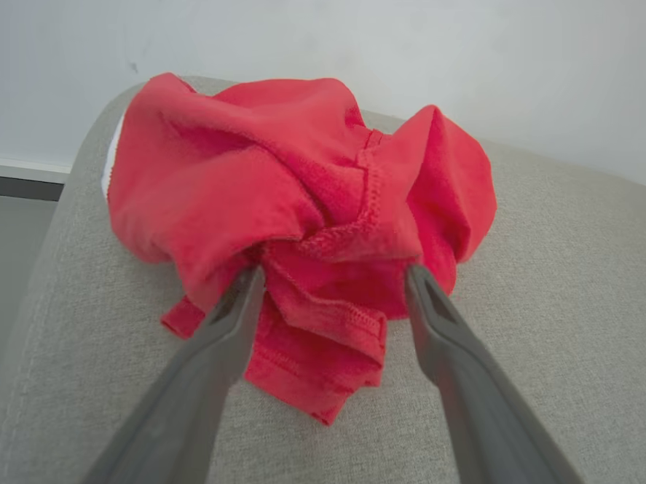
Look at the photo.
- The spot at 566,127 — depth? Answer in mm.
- 562 millimetres
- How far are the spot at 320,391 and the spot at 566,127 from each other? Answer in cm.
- 62.5 centimetres
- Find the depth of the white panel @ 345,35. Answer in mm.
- 454 millimetres
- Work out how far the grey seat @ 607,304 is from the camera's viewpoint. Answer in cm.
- 23.1 centimetres
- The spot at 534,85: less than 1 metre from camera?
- yes
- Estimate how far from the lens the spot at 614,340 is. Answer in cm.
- 20.8 centimetres
